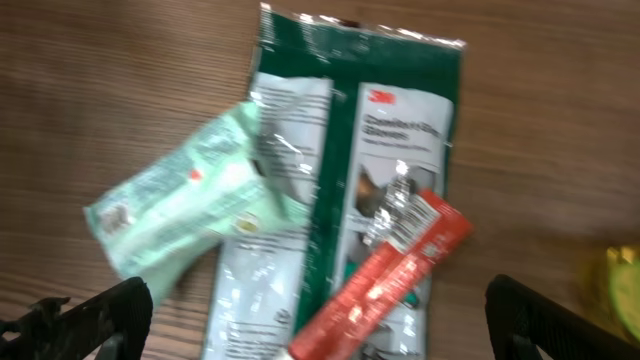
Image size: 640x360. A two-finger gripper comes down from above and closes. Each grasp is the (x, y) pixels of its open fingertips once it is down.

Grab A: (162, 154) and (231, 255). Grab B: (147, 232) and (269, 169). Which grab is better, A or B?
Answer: A

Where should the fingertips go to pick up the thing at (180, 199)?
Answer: [[169, 145], [237, 257]]

